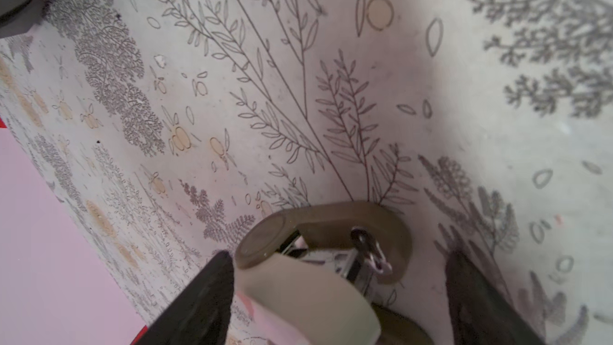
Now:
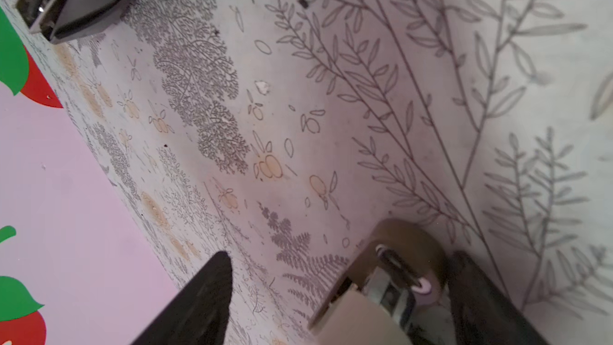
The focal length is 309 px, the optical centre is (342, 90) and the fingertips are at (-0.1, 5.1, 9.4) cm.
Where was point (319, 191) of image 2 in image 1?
[219, 152]
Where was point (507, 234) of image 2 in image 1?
[342, 151]
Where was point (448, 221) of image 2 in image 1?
[306, 152]
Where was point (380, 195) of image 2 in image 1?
[259, 142]
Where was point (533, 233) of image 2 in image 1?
[356, 144]
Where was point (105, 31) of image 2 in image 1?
[31, 31]
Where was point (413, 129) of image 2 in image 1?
[264, 73]
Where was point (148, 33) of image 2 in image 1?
[67, 28]
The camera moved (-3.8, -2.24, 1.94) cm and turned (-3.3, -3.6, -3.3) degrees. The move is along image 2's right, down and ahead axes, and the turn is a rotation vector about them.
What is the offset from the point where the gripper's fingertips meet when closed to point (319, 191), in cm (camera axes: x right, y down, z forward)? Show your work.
Same point in image 1: (219, 152)
Lens distortion: small
Without the rotation = (219, 152) rotated by (3.3, 3.6, 3.3) degrees = (239, 126)
Shift in x = 239 - 319 = -80 px
Pixels from centre = 239 - 342 = -103 px
Depth = (focal length * move right - pixels from centre * move ahead) / shift = (309 * (-3.8) - (-103) * 1.94) / (-80) = (-1174.2 - (-199.82)) / (-80) = -974.38 / (-80) = 12.2 cm
Right of the camera ≈ -0.9 cm
Down from the camera ≈ 3.7 cm
From the fingertips = (right, down, depth) - fingertips = (-0.9, 3.7, 12.2) - (-0.1, 5.1, 9.4) = (-0.8, -1.4, 2.8) cm
Between the fingers? no
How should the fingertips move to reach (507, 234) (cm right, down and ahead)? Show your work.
Same point in image 1: (342, 151)
Lens distortion: small
Without the rotation = (342, 151) rotated by (3.3, 3.6, 3.3) degrees = (358, 133)
Shift in x = 358 - 507 = -149 px
Pixels from centre = 358 - 342 = 16 px
Depth = (focal length * move right - pixels from centre * move ahead) / shift = (309 * (-3.8) - 16 * 1.94) / (-149) = (-1174.2 - 31.04) / (-149) = -1205.24 / (-149) = 8.1 cm
Right of the camera ≈ 4.3 cm
Down from the camera ≈ 3.5 cm
From the fingertips = (right, down, depth) - fingertips = (4.3, 3.5, 8.1) - (-0.1, 5.1, 9.4) = (4.4, -1.6, -1.3) cm
Between the fingers? no
